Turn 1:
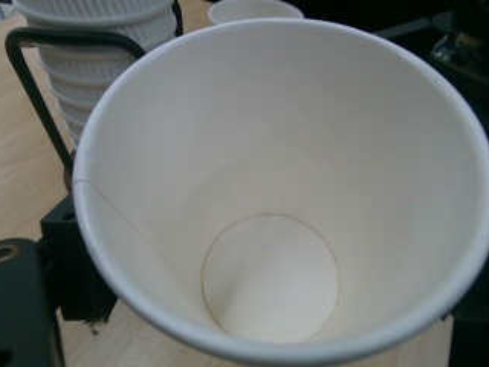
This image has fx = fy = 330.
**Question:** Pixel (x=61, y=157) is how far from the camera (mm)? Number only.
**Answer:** 214

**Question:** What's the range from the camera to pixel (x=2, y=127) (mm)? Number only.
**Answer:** 297

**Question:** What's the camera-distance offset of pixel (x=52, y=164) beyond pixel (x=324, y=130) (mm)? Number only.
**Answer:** 177

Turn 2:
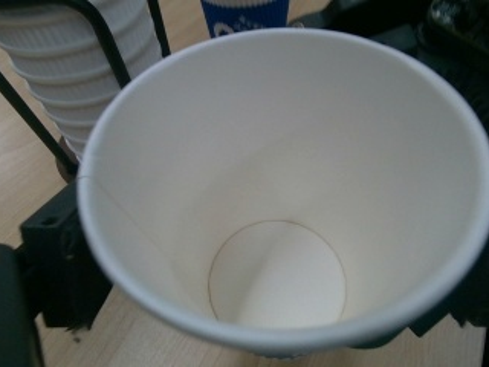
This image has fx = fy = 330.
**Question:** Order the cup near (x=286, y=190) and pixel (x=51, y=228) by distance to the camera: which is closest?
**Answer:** pixel (x=51, y=228)

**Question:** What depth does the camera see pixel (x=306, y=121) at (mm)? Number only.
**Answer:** 93

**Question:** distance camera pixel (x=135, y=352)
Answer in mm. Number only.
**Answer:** 166

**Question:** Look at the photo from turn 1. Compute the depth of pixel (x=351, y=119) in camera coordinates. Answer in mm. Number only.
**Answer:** 86

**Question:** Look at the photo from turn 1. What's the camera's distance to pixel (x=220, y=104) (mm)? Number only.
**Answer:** 92

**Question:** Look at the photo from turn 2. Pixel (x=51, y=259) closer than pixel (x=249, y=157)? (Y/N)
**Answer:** Y.

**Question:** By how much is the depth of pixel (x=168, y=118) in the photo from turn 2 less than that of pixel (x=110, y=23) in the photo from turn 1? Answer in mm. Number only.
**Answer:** 64

